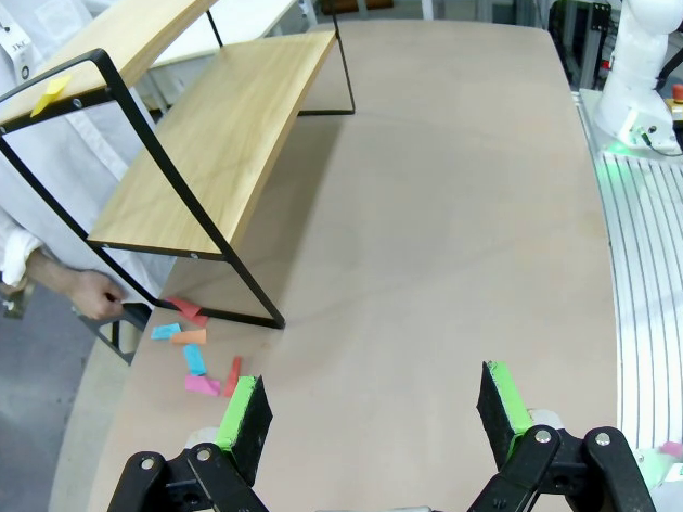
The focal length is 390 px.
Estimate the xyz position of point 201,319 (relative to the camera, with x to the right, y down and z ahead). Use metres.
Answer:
(-0.184, 0.083, 0.489)

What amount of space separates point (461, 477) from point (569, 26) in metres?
2.54

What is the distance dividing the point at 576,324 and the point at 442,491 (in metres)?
0.24

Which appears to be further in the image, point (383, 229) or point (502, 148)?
point (502, 148)

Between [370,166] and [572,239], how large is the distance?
30.8 centimetres

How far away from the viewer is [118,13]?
287mm

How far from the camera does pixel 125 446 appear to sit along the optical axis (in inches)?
16.03

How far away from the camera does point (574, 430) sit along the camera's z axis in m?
0.33

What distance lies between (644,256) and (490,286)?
0.39 m

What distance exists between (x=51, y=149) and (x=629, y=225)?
0.99 m

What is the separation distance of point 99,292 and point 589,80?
7.389 feet

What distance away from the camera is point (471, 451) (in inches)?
13.55

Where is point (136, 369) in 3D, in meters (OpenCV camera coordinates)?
(-0.277, 0.151, 0.466)

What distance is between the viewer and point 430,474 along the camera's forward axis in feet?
1.11

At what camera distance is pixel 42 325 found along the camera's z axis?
1.63 m

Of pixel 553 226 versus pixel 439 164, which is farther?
pixel 439 164

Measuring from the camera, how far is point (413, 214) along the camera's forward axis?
515mm

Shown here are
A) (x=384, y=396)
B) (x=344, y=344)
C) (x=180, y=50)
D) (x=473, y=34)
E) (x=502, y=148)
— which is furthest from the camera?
(x=180, y=50)

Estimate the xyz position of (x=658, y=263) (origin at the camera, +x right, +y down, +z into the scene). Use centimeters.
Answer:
(56.6, 1.0, 54.1)

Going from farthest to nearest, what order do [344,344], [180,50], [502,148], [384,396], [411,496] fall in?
[180,50] > [502,148] > [344,344] > [384,396] > [411,496]

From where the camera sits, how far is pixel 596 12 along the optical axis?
133.2 centimetres

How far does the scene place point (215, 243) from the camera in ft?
1.02

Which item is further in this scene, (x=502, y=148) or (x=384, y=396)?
(x=502, y=148)
